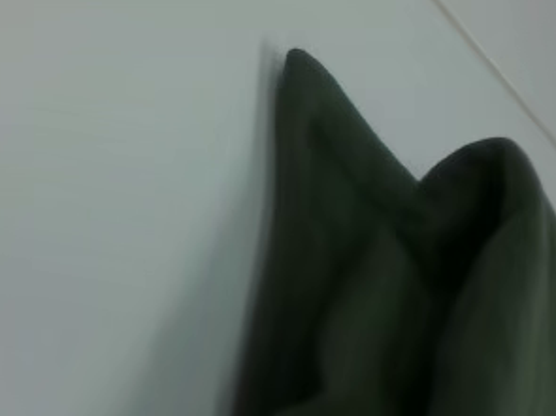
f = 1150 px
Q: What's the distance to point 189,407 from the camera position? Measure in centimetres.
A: roughly 24.4 centimetres
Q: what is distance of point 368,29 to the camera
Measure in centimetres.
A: roughly 38.3 centimetres
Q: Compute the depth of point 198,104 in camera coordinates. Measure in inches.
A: roughly 11.4 inches
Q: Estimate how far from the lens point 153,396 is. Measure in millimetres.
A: roughly 236 millimetres
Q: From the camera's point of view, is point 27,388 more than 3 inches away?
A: yep
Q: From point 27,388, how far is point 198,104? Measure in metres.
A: roughly 0.104 metres
